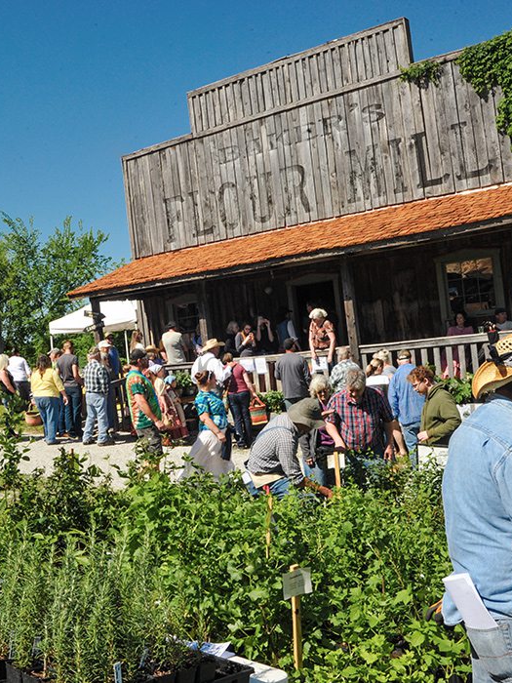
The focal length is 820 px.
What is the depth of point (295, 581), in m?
3.38
